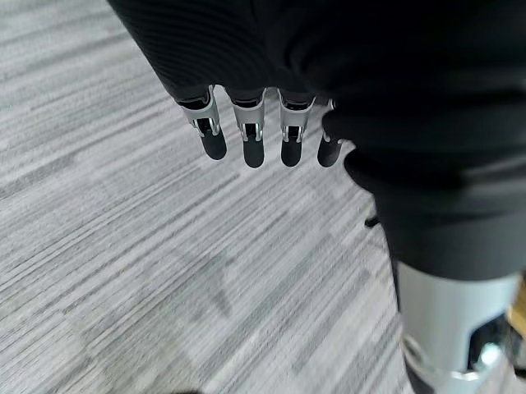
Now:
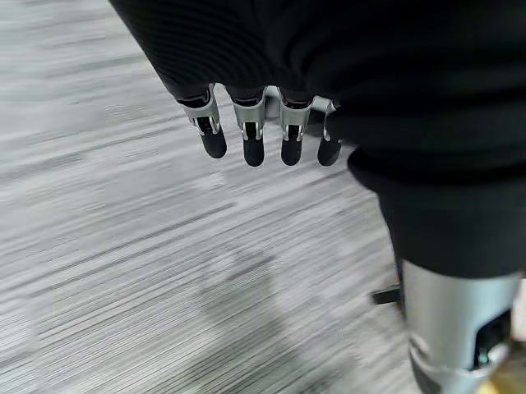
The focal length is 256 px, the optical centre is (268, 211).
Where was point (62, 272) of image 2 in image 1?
[104, 271]
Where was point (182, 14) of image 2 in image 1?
on the gripper
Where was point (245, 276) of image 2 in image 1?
[268, 232]
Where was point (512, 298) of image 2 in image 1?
on the gripper
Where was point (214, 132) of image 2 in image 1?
on the gripper
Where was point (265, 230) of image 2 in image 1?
[271, 191]
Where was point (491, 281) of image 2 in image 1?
on the gripper
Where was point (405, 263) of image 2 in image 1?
on the gripper
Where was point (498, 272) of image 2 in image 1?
on the gripper
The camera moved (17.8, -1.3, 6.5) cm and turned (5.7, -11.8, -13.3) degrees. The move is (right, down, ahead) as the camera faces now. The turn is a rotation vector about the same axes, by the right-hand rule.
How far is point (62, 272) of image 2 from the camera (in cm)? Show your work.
In image 1: (104, 271)
Lens distortion: small
With the camera's turn undone = (104, 271) rotated by (-5.7, 11.8, 13.3) degrees = (157, 260)
Parallax in x = 157 - 62 = 95 px
Pixels from centre = 157 - 268 = -111 px
Depth = (focal length × move right - pixels from centre × move ahead) / parallax = (256 × 17.8 - (-111) × 6.5) / 95 = (4556.8 - (-721.5)) / 95 = 5278.3 / 95 = 55.6 cm
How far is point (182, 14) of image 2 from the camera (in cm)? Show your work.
In image 1: it moves with the camera, so can't triangulate
Depth ≈ 6.8 cm
